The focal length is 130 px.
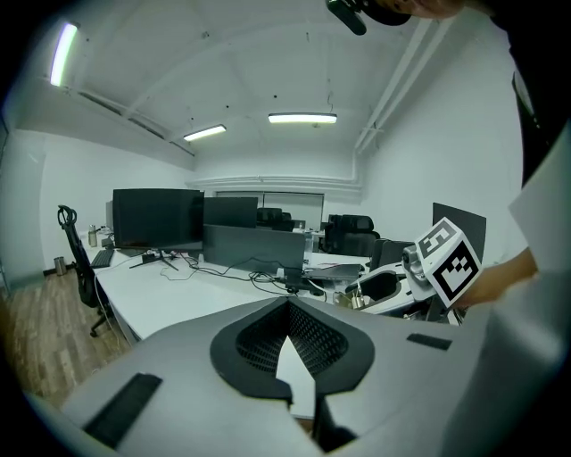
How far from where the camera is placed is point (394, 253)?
0.590m

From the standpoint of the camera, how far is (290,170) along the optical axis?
11.125 ft

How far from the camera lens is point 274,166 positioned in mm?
3449

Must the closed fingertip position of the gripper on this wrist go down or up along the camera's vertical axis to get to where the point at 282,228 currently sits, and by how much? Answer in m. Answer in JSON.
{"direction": "up", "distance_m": 0.070}

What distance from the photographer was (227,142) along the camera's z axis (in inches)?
135.49

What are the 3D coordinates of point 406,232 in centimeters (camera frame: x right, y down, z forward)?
(173.5, 4.1, 154.0)

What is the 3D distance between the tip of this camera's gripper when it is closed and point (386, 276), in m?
0.192

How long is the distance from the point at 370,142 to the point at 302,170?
188.6cm

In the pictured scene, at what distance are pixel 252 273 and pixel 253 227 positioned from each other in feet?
1.163

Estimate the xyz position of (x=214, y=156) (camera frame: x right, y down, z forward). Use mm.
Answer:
(-2250, -2344, 3727)

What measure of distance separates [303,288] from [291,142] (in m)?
3.732

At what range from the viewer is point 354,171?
9.149 feet

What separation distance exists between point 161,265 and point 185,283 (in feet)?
1.022

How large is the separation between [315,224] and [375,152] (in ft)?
7.772

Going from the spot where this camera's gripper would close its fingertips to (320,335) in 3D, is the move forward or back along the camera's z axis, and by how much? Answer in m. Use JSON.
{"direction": "back", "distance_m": 0.039}

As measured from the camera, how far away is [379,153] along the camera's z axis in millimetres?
2283

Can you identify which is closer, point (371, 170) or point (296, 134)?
point (371, 170)

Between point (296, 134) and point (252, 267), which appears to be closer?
point (252, 267)

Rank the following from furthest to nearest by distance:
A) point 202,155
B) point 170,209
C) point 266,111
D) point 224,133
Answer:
point 202,155 > point 224,133 > point 266,111 > point 170,209

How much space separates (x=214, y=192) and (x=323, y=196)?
345.1cm

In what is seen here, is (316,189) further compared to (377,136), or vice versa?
(316,189)

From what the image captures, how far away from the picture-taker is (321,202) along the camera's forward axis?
11.915 feet

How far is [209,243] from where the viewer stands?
2.617 feet

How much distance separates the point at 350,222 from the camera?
129.7 cm

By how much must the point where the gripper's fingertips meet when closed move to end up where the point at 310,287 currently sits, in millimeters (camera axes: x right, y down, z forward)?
(111, 222, 491)

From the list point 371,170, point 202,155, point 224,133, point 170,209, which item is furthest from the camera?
point 202,155

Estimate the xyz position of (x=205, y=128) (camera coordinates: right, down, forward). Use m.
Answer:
(-1.662, -2.120, 2.200)
